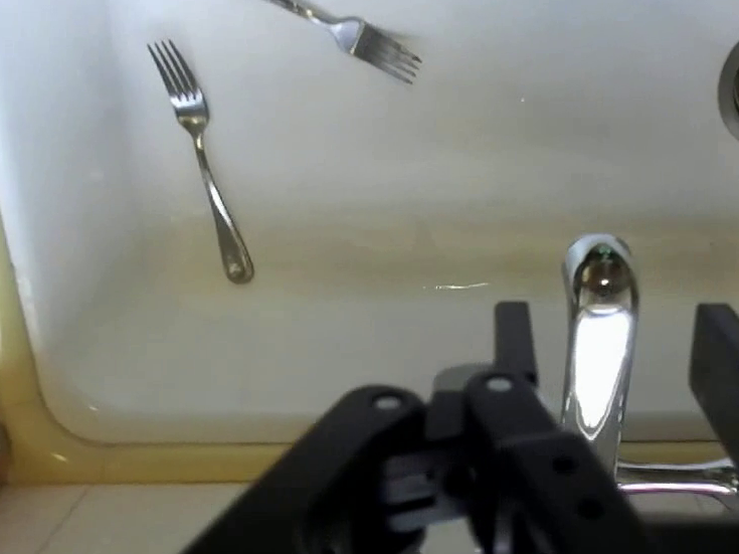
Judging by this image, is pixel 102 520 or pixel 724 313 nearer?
pixel 724 313

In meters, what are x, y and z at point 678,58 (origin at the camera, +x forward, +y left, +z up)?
(0.580, -0.254, 0.181)

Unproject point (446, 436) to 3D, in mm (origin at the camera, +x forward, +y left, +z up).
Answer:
(119, -13, -26)

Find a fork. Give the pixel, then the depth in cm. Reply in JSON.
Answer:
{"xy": [287, 2], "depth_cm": 60.2}

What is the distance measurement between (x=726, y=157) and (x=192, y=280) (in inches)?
19.04

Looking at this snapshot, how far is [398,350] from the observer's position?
620 mm

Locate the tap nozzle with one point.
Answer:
(601,351)

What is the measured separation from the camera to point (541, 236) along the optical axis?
0.65 metres

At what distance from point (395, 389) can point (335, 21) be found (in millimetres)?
531

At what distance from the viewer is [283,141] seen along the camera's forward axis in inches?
25.37

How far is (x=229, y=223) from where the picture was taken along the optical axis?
2.212ft

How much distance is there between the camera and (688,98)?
59.0cm

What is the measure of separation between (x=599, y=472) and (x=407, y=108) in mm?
555

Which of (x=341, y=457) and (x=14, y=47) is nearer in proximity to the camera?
(x=341, y=457)

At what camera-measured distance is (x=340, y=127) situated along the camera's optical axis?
2.081 feet

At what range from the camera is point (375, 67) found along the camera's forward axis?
61.2 cm

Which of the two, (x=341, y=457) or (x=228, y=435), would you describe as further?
(x=228, y=435)

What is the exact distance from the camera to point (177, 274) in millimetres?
687

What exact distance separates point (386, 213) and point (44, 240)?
0.26m
